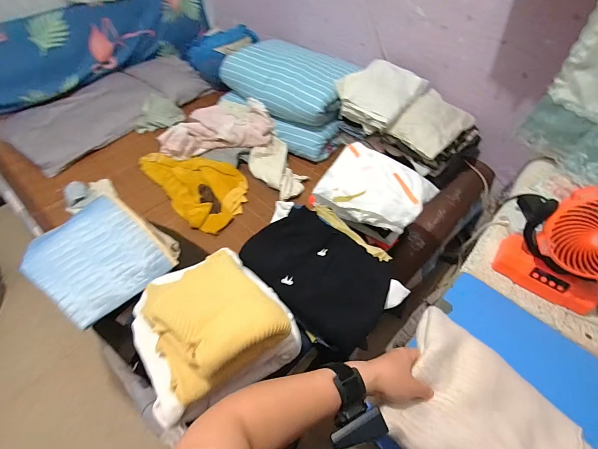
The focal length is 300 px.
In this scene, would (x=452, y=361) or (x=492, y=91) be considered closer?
(x=452, y=361)

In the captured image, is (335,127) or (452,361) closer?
(452,361)

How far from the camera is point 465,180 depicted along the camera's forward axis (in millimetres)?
1320

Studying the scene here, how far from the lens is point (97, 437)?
114.4cm

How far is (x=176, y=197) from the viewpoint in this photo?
123.5cm

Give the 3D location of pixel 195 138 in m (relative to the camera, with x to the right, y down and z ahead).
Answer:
(-0.467, -0.389, 1.351)

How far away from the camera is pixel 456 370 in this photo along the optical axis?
17.81 inches

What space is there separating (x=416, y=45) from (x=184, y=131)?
43.20 inches

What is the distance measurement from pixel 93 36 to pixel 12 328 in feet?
4.93

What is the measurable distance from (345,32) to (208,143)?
35.29 inches

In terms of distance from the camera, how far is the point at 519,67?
44.28 inches

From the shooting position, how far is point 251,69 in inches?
56.02

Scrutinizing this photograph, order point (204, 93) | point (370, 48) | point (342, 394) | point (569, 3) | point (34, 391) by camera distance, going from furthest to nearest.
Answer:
1. point (204, 93)
2. point (370, 48)
3. point (34, 391)
4. point (569, 3)
5. point (342, 394)

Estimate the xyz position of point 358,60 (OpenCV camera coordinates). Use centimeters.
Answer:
(30.8, -85.5, 155.9)

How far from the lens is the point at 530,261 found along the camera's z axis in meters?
0.65

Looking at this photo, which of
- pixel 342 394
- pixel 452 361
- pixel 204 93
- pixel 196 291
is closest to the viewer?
pixel 342 394

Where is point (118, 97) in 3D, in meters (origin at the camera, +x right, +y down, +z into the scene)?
(-0.985, -0.694, 1.641)

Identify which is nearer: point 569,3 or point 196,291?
point 196,291

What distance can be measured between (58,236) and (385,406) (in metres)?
0.74

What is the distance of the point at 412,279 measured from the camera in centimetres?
113.9

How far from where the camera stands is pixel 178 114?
155.4 centimetres

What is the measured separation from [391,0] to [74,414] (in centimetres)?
211.0

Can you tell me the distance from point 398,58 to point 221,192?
102.2 cm
